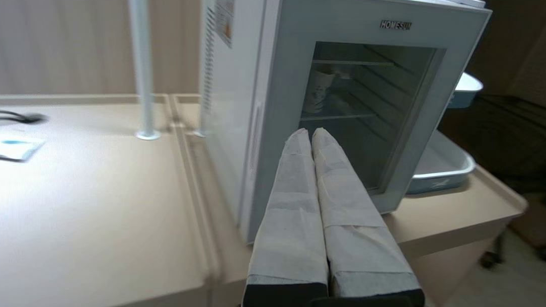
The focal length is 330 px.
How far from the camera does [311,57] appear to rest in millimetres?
457

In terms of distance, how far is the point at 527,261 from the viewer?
1.995m

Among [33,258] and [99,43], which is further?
[99,43]

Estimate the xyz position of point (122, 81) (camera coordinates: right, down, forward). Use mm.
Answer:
(-456, -218, 1016)

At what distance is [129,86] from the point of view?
1034 mm

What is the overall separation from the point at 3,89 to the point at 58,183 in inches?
15.87

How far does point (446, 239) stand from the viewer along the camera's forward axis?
81.7 cm

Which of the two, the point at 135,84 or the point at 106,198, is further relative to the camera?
the point at 135,84

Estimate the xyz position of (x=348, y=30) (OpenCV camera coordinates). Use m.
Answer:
(0.102, -0.166, 0.447)

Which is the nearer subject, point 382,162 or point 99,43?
point 382,162

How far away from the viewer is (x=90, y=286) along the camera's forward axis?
0.538m

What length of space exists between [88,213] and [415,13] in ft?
2.224

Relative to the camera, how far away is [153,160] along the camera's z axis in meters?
0.821

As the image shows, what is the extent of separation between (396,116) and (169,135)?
1.901 ft

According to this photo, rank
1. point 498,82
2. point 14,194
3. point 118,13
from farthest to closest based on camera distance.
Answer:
point 498,82
point 118,13
point 14,194

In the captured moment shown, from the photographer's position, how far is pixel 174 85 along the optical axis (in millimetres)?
1087

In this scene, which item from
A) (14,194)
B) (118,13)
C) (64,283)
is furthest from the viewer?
(118,13)

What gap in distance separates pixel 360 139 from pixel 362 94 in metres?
0.104

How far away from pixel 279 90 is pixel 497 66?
2.149 metres

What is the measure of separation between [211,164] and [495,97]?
1.991 m

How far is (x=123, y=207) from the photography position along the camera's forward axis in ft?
2.246

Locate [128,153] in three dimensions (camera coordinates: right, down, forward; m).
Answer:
(-0.359, 0.001, 0.831)

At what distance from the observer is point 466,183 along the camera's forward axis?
96.8 centimetres
